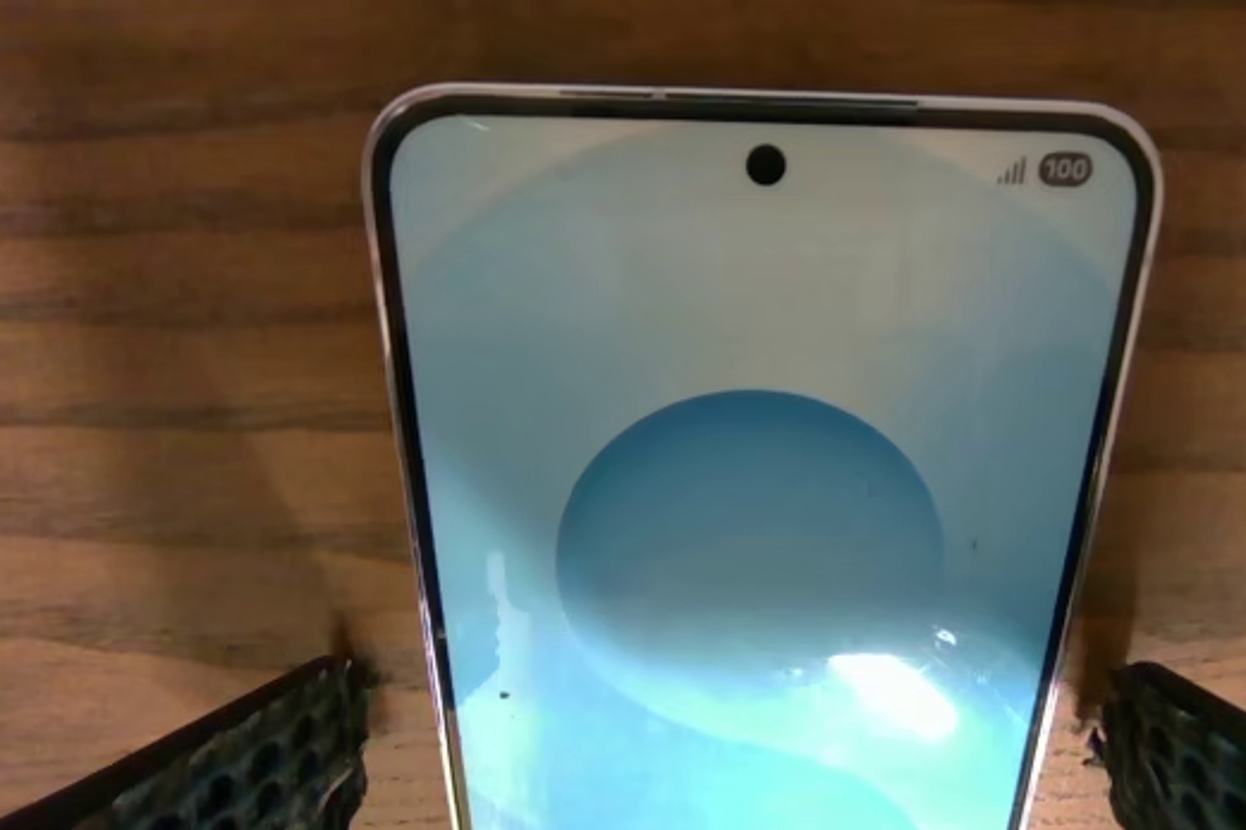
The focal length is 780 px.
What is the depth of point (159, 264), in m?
0.075
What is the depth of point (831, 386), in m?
0.077
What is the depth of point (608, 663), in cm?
8.7
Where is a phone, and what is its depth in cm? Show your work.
Location: (759, 307)
Edge pixels: (405, 473), (1103, 473)
Size in the image = 1103 - 405 = 698 px
Actual size: about 7.3 cm
Distance from the camera = focal length * actual size / size in the image = 780 * 7.3 / 698 = 8.2 cm
